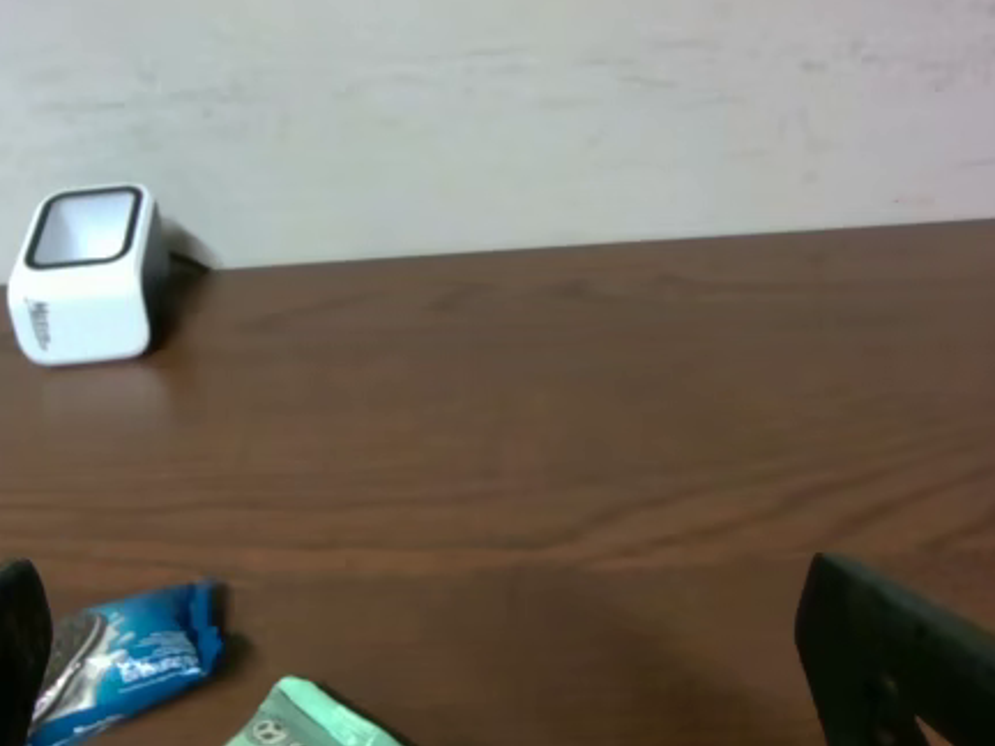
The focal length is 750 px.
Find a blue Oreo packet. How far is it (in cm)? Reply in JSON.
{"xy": [134, 648], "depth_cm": 26.6}
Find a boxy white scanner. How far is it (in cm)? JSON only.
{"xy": [88, 277], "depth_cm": 48.2}
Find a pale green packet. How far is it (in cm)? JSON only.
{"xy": [305, 735], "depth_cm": 24.6}
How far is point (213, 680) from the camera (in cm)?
28.5
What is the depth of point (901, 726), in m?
0.082
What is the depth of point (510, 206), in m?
0.607
